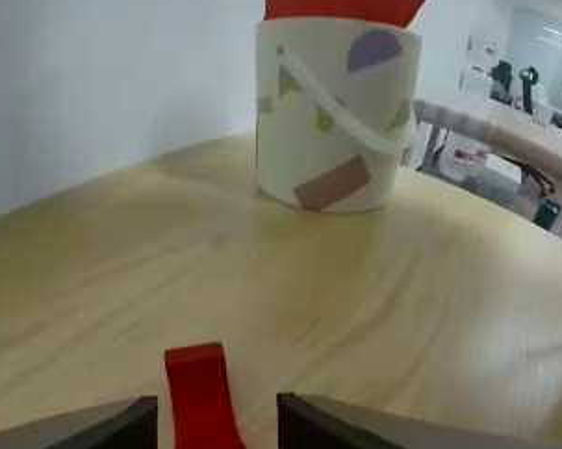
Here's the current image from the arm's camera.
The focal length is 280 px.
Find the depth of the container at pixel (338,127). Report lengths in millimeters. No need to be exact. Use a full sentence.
Measured from the camera, the container at pixel (338,127) is 272mm away.
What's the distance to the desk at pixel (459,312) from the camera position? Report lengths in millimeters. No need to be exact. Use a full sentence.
The range from the camera to the desk at pixel (459,312) is 205mm.
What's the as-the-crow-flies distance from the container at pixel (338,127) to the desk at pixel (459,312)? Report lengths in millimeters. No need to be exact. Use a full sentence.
The container at pixel (338,127) and the desk at pixel (459,312) are 191mm apart.
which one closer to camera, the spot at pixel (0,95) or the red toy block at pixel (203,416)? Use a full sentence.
The spot at pixel (0,95) and the red toy block at pixel (203,416) differ in depth, and the closer of them is the red toy block at pixel (203,416).
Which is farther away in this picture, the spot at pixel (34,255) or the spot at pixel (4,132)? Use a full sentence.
Between the spot at pixel (34,255) and the spot at pixel (4,132), the object deeper in the scene is the spot at pixel (4,132).
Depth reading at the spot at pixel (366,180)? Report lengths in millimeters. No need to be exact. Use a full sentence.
From the viewpoint of this photo, the spot at pixel (366,180) is 308mm away.
